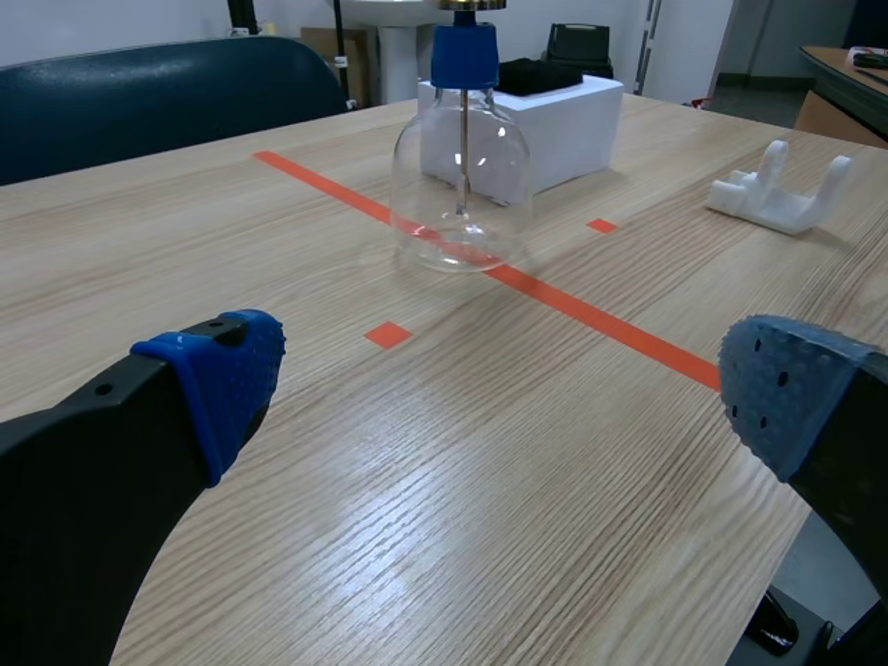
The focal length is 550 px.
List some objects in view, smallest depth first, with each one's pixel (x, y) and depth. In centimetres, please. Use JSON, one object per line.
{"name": "clear glass bottle", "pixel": [461, 185], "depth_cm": 33.0}
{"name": "white plastic holder", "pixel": [756, 197], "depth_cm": 43.8}
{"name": "black cloth", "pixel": [523, 77], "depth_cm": 46.5}
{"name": "white box", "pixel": [569, 133], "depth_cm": 46.9}
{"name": "black chair", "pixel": [83, 111], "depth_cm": 53.0}
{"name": "cardboard box", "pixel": [322, 40], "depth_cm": 231.0}

